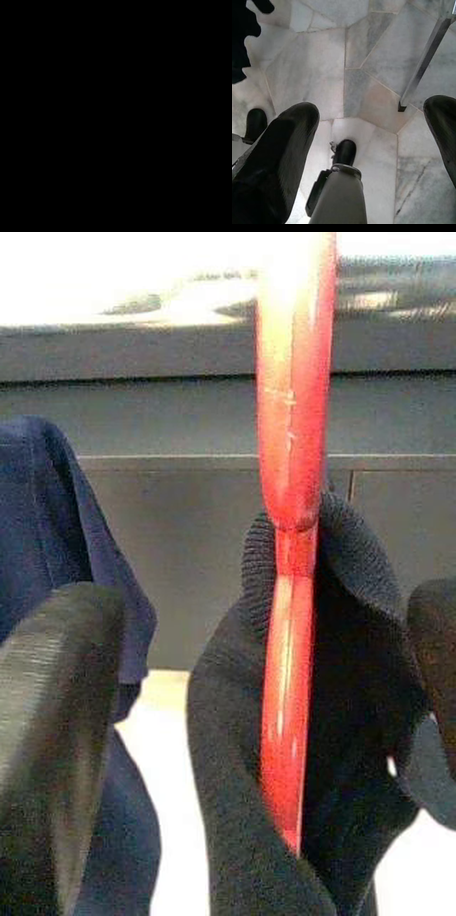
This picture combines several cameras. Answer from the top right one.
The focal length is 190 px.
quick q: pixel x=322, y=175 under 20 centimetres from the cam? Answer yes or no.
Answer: no
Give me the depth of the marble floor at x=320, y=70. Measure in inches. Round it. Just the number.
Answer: 26
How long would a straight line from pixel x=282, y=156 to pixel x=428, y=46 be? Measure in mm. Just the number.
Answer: 436
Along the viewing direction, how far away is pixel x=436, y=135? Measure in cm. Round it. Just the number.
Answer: 9
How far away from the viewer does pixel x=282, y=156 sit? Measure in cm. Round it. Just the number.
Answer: 6
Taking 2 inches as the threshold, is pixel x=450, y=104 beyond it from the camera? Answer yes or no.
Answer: yes
